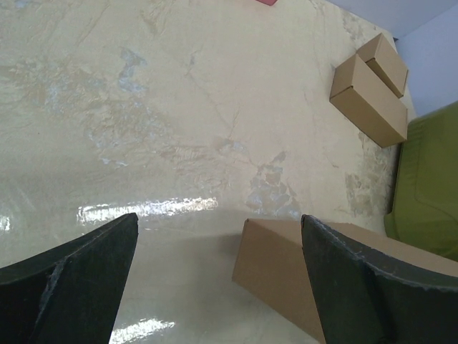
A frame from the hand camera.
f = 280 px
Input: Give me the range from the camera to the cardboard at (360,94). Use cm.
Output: 50.7
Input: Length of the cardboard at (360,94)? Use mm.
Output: 201
